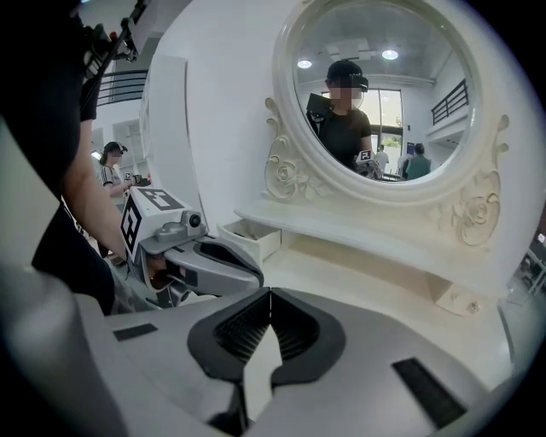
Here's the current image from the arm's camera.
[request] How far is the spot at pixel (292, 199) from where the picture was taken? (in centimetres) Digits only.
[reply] 39.3
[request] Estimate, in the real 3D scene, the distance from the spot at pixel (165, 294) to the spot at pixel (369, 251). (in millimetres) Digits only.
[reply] 319
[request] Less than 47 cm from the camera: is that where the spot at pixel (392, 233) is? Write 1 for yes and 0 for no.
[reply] 1
